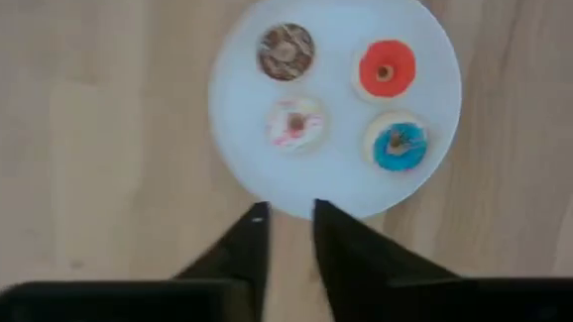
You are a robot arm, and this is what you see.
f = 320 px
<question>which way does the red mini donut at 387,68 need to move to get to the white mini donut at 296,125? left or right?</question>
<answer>left</answer>
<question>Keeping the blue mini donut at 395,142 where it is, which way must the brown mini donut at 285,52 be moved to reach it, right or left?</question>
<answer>right</answer>
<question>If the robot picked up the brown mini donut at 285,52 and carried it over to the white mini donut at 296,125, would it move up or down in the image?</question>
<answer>down</answer>
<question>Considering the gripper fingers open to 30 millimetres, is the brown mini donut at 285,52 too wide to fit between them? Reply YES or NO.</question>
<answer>YES</answer>
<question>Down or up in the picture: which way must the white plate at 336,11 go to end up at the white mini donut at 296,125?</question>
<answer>down</answer>
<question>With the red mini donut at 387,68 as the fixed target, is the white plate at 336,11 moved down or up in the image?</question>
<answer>down</answer>
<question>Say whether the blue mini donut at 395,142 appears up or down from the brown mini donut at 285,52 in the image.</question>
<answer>down</answer>
